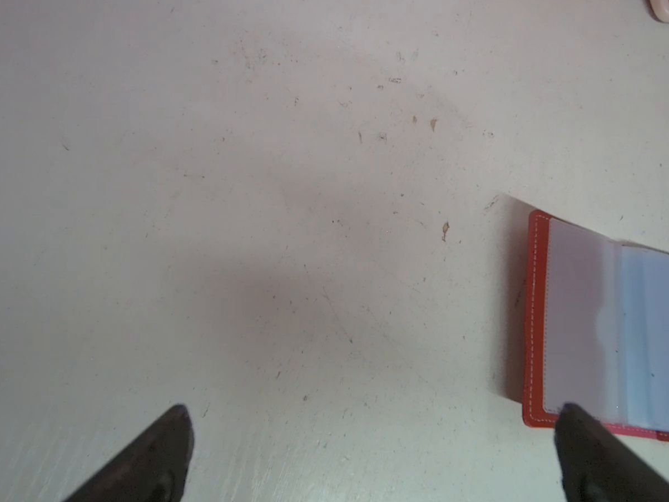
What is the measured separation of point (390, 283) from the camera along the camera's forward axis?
0.662ft

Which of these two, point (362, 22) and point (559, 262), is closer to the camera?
point (559, 262)

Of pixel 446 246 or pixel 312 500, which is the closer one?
pixel 312 500

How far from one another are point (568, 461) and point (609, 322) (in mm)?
158

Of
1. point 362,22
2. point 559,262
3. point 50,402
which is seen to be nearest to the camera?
point 50,402

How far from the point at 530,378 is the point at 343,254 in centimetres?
11.0

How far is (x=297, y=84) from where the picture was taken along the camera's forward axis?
0.703ft

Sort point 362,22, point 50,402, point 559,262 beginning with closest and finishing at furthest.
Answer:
point 50,402, point 559,262, point 362,22

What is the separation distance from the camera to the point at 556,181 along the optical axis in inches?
8.95

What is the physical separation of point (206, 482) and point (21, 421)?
0.078m

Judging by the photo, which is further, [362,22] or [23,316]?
[362,22]

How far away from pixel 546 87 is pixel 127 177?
0.870 feet

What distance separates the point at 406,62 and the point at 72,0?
188mm

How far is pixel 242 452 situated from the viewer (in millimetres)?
181

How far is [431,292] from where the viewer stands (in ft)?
0.668

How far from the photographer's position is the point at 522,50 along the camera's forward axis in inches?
9.54

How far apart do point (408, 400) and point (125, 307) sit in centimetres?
14.1

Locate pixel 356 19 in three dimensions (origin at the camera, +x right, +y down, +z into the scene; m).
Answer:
(0.015, -0.139, 0.228)

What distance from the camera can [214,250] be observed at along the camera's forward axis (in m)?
0.193

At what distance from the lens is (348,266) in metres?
0.200

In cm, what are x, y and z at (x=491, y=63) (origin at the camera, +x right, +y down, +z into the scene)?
(10.8, -12.0, 23.6)

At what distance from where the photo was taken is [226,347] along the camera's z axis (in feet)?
0.613

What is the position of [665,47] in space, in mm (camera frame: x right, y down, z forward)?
(269, -155, 264)
